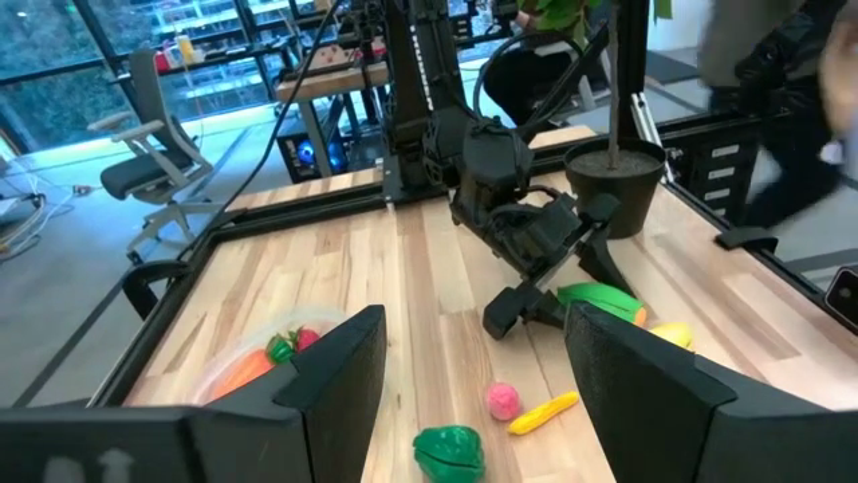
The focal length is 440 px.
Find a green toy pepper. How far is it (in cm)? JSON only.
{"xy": [448, 450], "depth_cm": 31.8}
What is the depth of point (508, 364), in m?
0.427
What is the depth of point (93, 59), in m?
3.875
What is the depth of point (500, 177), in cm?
39.0
